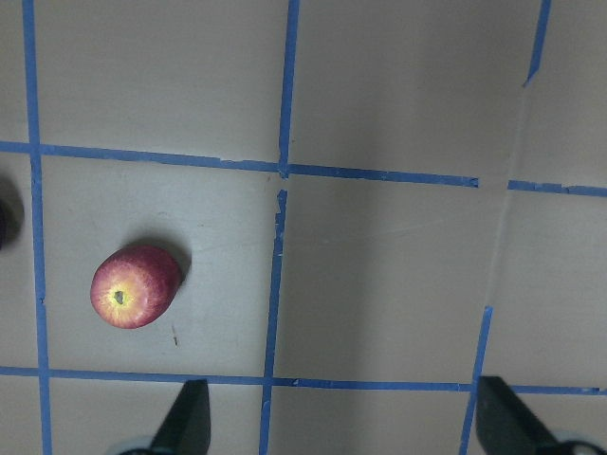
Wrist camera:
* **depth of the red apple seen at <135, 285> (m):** 0.394
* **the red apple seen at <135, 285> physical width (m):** 0.085
